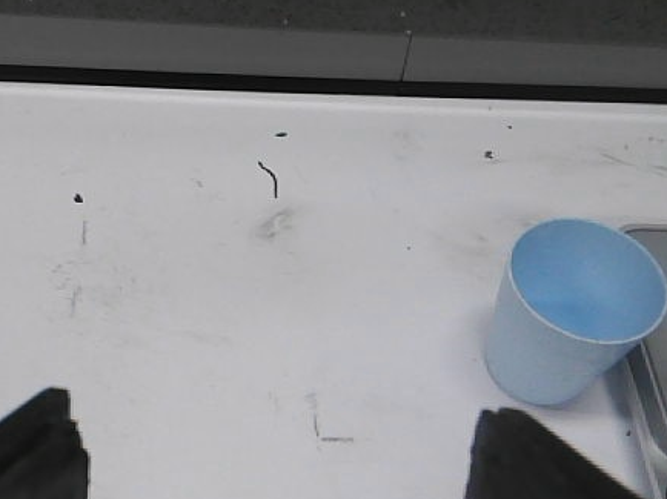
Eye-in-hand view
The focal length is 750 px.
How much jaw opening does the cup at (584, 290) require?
0.100 metres
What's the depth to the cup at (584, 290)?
0.414 metres
